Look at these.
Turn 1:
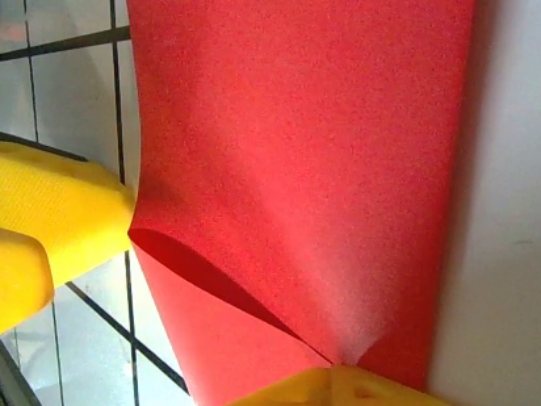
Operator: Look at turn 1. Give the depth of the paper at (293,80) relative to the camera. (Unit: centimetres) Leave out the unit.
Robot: 8.9
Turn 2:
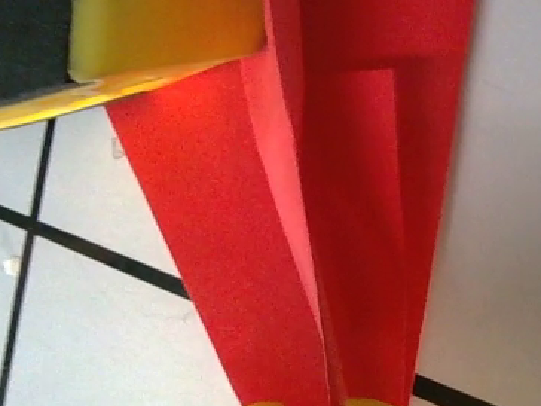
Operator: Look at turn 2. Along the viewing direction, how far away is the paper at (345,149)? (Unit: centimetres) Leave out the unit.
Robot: 10.8
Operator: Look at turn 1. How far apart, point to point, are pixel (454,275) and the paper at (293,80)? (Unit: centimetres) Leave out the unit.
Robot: 4.2
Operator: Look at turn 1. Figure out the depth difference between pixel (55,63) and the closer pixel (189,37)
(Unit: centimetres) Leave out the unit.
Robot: 10.0
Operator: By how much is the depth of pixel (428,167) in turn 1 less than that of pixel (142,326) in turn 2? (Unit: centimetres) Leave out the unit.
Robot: 6.8
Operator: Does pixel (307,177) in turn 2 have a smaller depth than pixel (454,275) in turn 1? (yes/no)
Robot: No
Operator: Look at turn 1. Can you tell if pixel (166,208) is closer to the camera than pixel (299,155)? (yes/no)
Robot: No
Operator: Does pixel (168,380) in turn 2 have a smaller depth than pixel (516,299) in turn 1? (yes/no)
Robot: No
